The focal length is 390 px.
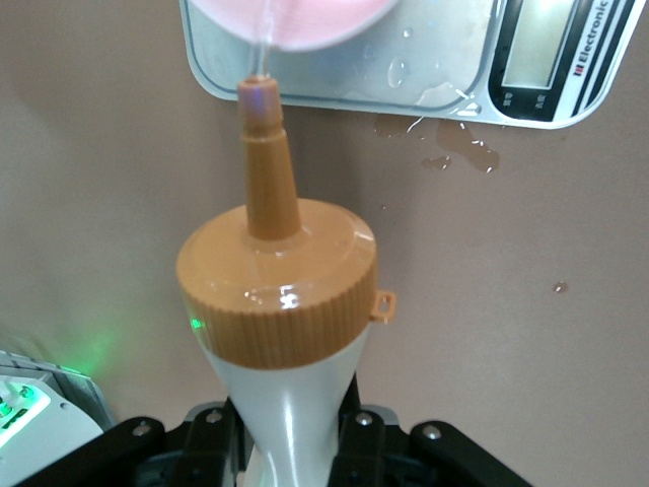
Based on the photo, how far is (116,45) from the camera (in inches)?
9.64

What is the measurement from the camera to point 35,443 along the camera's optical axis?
18.44 inches

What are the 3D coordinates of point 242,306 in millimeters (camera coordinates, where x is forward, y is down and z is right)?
(85, 13, -18)

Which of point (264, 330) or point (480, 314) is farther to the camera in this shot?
point (480, 314)

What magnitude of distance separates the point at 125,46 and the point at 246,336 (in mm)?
240

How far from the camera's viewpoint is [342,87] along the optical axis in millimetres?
189

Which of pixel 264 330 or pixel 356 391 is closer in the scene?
pixel 264 330

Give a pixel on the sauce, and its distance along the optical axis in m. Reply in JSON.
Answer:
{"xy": [277, 294], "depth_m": 0.086}

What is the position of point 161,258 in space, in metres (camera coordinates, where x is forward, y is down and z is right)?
(0.335, 0.011, -0.142)

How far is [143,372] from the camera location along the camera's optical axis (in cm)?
44.1

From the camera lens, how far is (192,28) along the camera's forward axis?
19.1 centimetres

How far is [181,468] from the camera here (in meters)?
0.09

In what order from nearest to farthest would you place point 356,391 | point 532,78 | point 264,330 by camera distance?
point 264,330
point 356,391
point 532,78

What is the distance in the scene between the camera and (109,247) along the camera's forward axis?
34.5cm

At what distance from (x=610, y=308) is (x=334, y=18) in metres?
0.24

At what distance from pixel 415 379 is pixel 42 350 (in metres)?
0.45

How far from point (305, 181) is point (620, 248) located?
194 millimetres

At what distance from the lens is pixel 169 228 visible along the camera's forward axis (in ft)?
1.03
